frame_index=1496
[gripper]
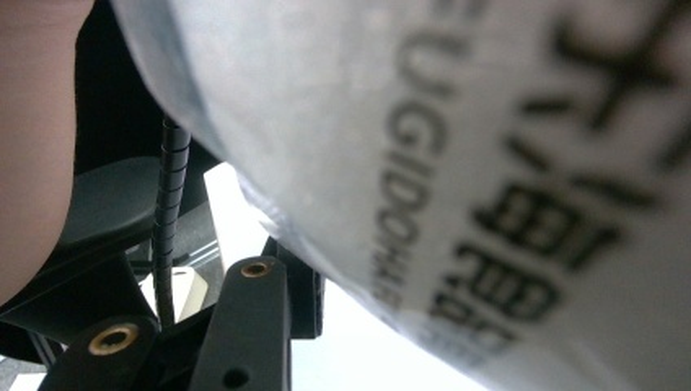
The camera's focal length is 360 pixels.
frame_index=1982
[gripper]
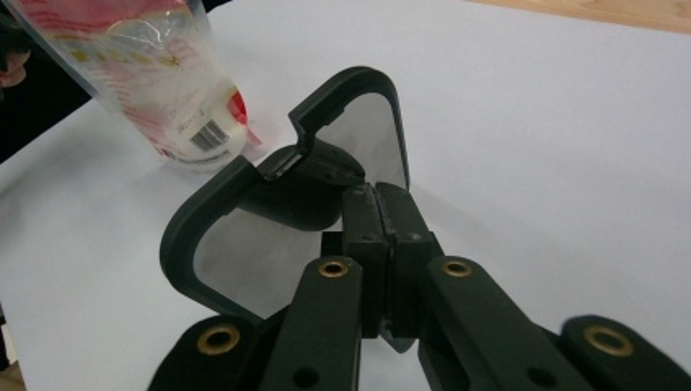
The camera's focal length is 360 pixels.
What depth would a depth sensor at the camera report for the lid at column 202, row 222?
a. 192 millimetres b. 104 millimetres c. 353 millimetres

b

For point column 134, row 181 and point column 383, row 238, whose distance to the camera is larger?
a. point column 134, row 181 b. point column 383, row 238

a

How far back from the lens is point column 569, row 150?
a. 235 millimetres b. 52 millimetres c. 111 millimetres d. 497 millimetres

a

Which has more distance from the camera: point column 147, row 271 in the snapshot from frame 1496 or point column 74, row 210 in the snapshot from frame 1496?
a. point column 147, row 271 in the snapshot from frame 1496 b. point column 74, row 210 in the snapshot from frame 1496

a

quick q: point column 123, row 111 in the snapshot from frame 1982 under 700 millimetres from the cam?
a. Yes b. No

a

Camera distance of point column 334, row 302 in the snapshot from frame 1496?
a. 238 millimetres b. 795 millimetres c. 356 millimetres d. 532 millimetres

a

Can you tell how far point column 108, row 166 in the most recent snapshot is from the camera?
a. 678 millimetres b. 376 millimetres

b

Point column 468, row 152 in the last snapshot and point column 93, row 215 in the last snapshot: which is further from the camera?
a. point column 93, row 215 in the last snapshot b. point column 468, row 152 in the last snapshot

a

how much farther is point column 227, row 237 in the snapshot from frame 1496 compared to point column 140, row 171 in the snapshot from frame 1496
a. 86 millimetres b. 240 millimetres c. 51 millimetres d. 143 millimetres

c

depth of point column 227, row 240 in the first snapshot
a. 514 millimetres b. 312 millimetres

b

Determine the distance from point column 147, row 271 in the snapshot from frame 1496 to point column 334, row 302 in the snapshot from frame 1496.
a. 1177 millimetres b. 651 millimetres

a

